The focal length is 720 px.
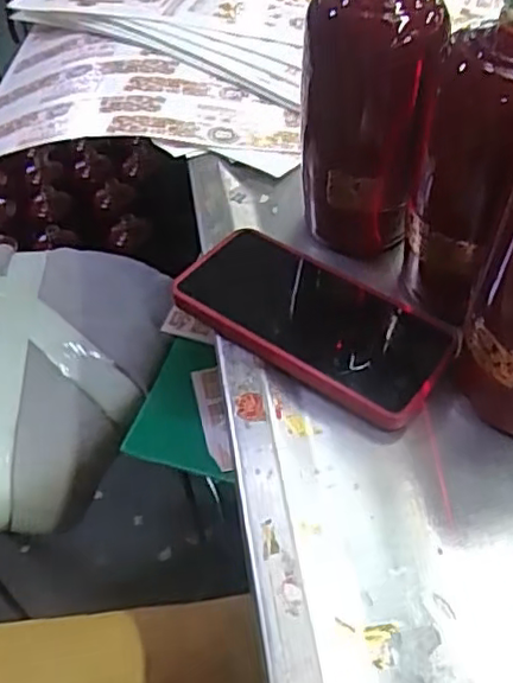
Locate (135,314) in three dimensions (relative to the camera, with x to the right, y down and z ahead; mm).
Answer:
(-134, -30, 806)

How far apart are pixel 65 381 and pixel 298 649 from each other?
0.486 m

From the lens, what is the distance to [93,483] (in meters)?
0.706

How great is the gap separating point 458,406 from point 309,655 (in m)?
0.167

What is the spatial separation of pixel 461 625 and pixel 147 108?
1.555 ft

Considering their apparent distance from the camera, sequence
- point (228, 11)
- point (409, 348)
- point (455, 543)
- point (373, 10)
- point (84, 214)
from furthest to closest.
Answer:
point (84, 214) > point (228, 11) > point (409, 348) > point (373, 10) > point (455, 543)

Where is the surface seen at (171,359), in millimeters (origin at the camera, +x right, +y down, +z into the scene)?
(-90, 19, 773)

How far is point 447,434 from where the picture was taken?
1.314 feet

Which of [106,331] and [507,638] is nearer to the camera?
[507,638]

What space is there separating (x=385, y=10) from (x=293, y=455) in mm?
249

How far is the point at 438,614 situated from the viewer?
0.332m

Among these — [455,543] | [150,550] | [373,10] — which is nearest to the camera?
[455,543]

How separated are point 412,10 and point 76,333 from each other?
0.523 m

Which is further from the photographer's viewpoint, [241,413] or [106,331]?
[106,331]

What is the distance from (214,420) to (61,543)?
55.7 centimetres

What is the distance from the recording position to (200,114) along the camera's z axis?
0.602 meters

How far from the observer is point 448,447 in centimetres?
39.4

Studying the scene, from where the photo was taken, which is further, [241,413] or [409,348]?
[409,348]

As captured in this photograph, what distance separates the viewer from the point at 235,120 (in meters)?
0.599

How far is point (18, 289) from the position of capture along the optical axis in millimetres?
836

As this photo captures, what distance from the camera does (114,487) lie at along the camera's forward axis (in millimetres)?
1173

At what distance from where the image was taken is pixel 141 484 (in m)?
1.175

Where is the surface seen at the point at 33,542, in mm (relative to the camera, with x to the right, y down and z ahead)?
(-343, 310, 1141)
